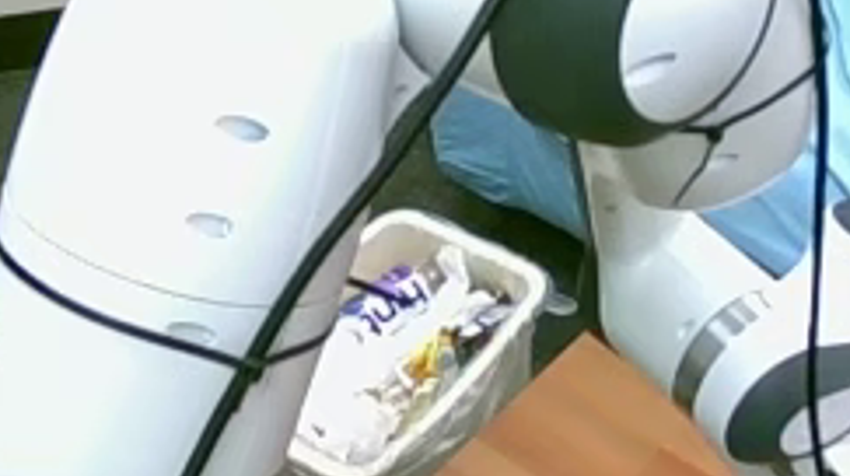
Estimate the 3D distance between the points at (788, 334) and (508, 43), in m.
0.384
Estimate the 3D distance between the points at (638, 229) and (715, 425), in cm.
11.8
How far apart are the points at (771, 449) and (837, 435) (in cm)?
4.9
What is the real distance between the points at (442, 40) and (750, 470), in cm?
58.5
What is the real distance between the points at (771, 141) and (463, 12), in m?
0.199
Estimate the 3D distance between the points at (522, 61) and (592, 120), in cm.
2.7
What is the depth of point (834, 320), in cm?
76.4
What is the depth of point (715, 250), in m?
0.808
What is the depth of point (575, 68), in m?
0.397
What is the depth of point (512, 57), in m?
0.409
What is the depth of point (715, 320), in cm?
77.0
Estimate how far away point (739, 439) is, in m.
0.761
